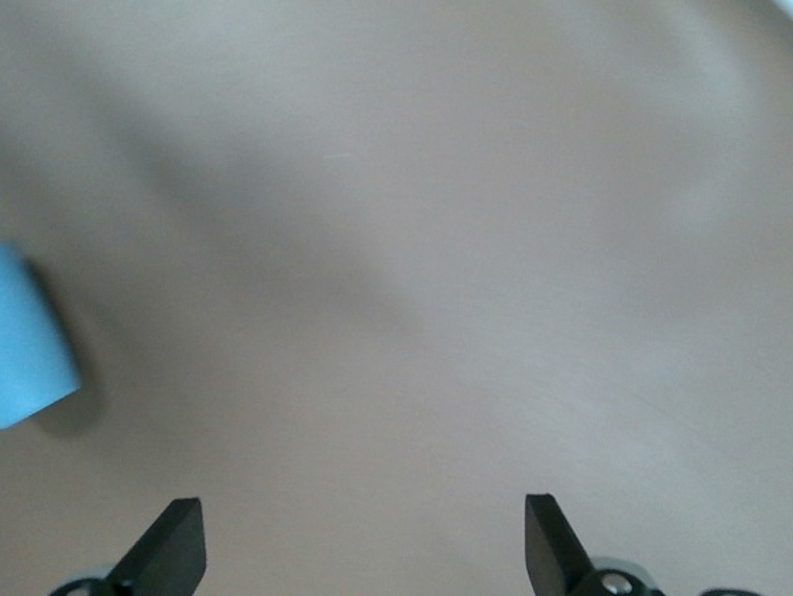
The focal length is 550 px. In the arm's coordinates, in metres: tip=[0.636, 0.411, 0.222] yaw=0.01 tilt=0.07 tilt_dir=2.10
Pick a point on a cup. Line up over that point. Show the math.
Cup: at (10, 363)
Spot straight below the gripper: (394, 374)
Error right in the image ≈ -0.238 m
Error up in the image ≈ 0.017 m
Image right, in the arm's axes = (cos(yaw), sin(yaw)) = (cos(0.01), sin(0.01)) = (1.000, 0.010)
Image up, in the arm's axes = (-sin(yaw), cos(yaw)) = (-0.010, 1.000)
Move = error right * image right + error up * image up = -0.238 * (1.000, 0.010) + 0.017 * (-0.010, 1.000) = (-0.238, 0.015) m
Target = tip + move = (0.636, 0.411) + (-0.238, 0.015) = (0.398, 0.426) m
Length of the move = sqrt((-0.238)^2 + 0.015^2) = 0.238 m
Lined up before moving (within 0.02 m)? 0.238 >= 0.02, so no
